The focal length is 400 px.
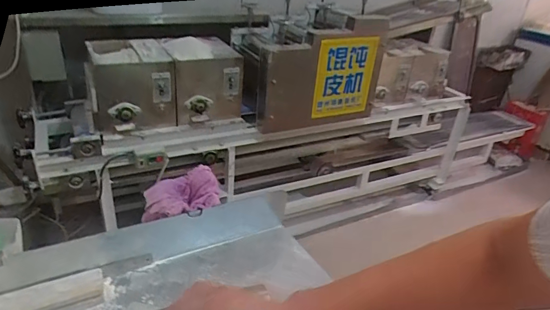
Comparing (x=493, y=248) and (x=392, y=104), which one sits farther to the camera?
(x=392, y=104)

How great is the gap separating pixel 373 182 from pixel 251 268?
73.52 inches

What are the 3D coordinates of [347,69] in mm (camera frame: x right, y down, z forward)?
(307, -362, 1688)

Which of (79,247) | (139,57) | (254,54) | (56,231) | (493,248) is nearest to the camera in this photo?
(493,248)

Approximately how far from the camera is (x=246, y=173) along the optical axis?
7.591 feet

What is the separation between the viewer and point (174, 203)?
2.270 ft

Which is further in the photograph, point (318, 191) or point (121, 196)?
point (318, 191)

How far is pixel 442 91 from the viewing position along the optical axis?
7.886ft

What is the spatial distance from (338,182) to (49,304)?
1.78 m

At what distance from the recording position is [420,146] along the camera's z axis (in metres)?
2.52

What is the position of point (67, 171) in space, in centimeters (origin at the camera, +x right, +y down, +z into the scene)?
(-69.1, 5.6, 132.3)

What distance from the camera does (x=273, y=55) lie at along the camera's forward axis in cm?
138.7

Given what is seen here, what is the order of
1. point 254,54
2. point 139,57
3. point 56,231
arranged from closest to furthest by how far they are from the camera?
1. point 139,57
2. point 254,54
3. point 56,231

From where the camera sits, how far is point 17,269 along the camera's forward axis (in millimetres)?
596

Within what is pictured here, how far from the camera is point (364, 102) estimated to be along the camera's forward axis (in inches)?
76.56

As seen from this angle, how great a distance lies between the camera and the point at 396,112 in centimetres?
219.4

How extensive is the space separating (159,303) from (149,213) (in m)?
0.15

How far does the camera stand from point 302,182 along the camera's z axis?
211.7cm

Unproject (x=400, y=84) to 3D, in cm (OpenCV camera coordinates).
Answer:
(67.8, -38.3, 215.0)

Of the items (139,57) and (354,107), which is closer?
(139,57)

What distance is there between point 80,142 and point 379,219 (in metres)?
1.93

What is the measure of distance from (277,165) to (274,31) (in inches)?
36.15

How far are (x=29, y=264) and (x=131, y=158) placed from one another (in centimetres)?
80.5
